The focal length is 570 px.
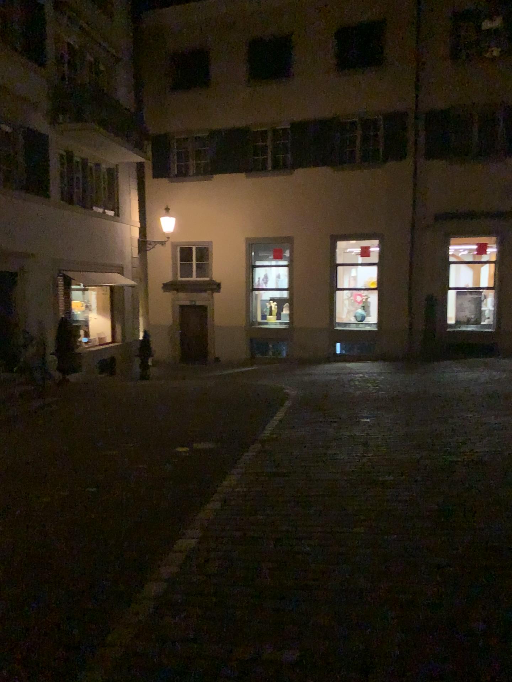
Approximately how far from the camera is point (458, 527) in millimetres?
3908

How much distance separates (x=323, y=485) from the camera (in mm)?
4977

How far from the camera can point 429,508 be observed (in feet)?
14.0

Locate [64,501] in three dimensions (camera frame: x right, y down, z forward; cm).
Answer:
(-155, 136, 459)

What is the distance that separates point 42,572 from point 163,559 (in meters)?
0.72

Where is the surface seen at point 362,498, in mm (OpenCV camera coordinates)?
(875, 1339, 4602)

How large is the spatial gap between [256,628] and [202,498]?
204 centimetres

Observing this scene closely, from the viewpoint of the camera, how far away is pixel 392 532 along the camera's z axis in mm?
3883

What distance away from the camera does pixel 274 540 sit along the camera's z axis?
384 cm

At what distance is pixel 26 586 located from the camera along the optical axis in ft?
10.6

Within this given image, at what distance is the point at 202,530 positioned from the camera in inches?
161

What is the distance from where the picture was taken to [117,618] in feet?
9.43

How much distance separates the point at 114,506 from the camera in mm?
4539

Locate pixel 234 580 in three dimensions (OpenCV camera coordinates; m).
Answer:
(-0.12, 1.44, 3.30)
